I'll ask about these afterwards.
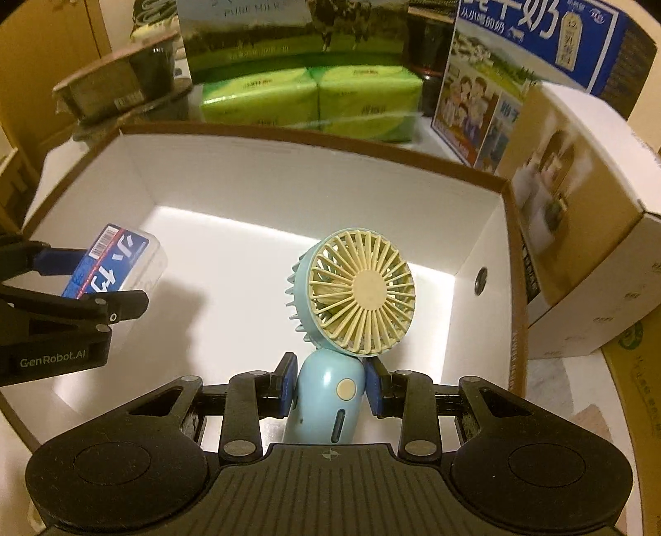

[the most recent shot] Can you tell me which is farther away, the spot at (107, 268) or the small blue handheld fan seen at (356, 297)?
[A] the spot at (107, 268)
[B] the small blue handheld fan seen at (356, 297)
[A]
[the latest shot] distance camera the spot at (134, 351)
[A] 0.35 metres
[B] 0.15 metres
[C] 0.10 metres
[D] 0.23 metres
[D]
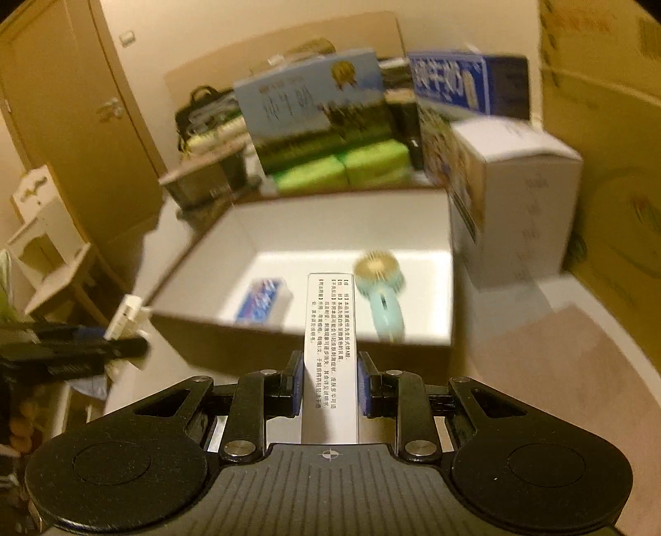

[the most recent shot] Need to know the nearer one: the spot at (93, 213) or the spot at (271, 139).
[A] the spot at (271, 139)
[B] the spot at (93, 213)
[A]
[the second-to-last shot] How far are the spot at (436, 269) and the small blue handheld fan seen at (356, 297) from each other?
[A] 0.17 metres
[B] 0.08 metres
[A]
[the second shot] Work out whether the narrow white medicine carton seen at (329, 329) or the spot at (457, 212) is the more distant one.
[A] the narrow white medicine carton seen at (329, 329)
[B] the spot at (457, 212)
[B]
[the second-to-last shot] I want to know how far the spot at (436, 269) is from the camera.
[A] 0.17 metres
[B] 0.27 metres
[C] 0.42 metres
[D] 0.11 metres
[B]
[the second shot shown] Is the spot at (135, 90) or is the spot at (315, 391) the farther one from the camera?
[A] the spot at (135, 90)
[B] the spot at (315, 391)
[A]
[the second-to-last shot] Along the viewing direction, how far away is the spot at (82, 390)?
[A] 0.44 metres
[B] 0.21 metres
[B]
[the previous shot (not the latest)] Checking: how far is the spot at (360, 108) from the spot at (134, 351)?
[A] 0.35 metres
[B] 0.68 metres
[A]
